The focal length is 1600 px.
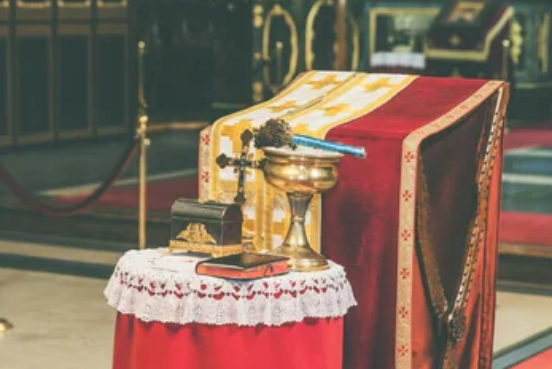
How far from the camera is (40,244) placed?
31.5 ft

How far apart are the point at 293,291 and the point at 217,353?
224 mm

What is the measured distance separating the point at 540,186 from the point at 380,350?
8028mm

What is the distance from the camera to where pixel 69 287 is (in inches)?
319

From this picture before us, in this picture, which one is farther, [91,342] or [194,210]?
[91,342]

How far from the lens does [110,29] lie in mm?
14999

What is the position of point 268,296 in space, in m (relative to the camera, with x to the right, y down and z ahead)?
(-0.02, 0.25, 3.57)

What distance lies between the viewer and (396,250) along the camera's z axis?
3.98m

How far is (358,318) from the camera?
408cm

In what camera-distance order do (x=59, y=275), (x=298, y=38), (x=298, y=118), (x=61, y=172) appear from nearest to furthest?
(x=298, y=118)
(x=59, y=275)
(x=61, y=172)
(x=298, y=38)

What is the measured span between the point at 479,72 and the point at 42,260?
28.8 feet

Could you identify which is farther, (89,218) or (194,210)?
(89,218)

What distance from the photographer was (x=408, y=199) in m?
3.94

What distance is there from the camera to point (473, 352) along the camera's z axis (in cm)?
427

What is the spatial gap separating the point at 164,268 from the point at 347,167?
628 millimetres

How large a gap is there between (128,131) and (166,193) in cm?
414

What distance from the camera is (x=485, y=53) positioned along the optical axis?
16.8m

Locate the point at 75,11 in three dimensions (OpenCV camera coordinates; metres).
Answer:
(-1.82, -1.56, 14.57)

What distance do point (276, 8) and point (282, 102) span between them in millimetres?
13256

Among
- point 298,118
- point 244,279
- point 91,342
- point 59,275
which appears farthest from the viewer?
point 59,275

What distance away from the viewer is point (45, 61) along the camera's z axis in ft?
46.7

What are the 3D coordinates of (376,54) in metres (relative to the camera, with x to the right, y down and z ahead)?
(1.07, -1.38, 17.02)

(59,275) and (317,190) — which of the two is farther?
(59,275)
